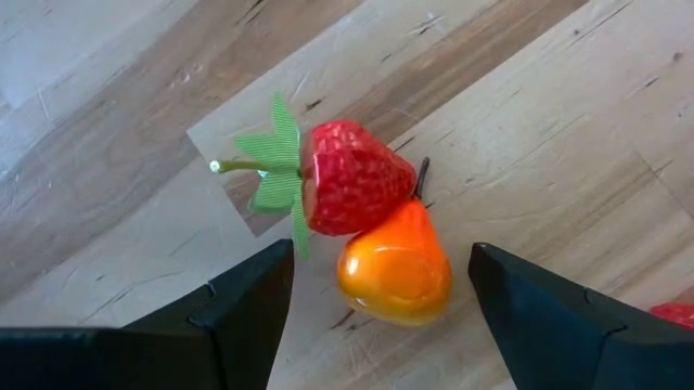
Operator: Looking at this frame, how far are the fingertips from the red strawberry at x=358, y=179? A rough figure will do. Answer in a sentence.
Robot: The red strawberry at x=358, y=179 lies roughly 3 centimetres from the fingertips.
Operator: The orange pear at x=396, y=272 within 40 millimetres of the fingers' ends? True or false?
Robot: True
